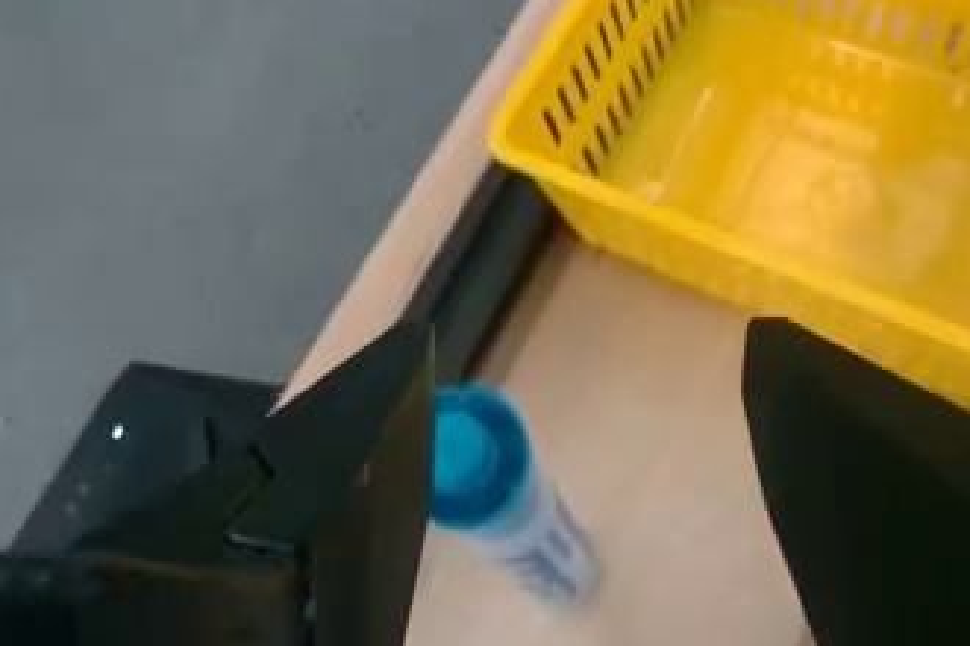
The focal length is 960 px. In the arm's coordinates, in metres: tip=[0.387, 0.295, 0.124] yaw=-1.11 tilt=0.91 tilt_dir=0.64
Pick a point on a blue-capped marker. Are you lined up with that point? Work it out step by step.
Blue-capped marker: pixel (504, 494)
Spot straight below the gripper: (688, 569)
Offset right in the picture ≈ -0.016 m
Offset up in the picture ≈ -0.009 m (as if seen from straight overhead; perspective puts the point's pixel above the landing spot)
Picture right, in the arm's axes = (cos(yaw), sin(yaw)) = (cos(-1.11), sin(-1.11)) = (0.445, -0.896)
Picture up, in the arm's axes = (-sin(yaw), cos(yaw)) = (0.896, 0.445)
Move = offset right × picture right + offset up × picture up = -0.016 × (0.445, -0.896) + (-0.009) × (0.896, 0.445) = (-0.015, 0.010) m
Target = tip + move = (0.387, 0.295) + (-0.015, 0.010) = (0.372, 0.305) m
Length of the move = √((-0.015)² + 0.010²) = 0.018 m
Lined up (within 0.02 m)? 0.018 < 0.02, so yes
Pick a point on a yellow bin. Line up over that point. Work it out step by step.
Yellow bin: pixel (903, 209)
Spot straight below the gripper: (688, 569)
Offset right in the picture ≈ 0.065 m
Offset up in the picture ≈ 0.085 m
Picture right, in the arm's axes = (cos(yaw), sin(yaw)) = (cos(-1.11), sin(-1.11)) = (0.445, -0.896)
Picture up, in the arm's axes = (-sin(yaw), cos(yaw)) = (0.896, 0.445)
Move = offset right × picture right + offset up × picture up = 0.065 × (0.445, -0.896) + 0.085 × (0.896, 0.445) = (0.105, -0.020) m
Target = tip + move = (0.387, 0.295) + (0.105, -0.020) = (0.492, 0.275) m
Length of the move = √(0.105² + (-0.020)²) = 0.107 m
Already lined up (within 0.02 m)? 0.107 ≥ 0.02, so no
